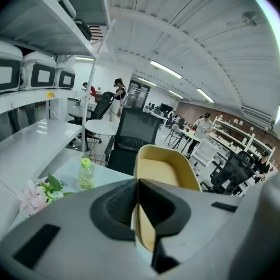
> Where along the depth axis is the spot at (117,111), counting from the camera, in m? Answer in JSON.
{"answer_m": 2.404}
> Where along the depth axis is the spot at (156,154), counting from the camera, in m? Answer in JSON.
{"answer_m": 0.164}
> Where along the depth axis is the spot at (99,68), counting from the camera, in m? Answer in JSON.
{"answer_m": 3.025}
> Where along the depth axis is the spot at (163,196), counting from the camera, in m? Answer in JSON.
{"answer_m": 0.064}
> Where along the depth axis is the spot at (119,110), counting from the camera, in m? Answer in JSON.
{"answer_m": 2.463}
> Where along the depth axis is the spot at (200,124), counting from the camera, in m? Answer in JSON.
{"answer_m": 2.270}
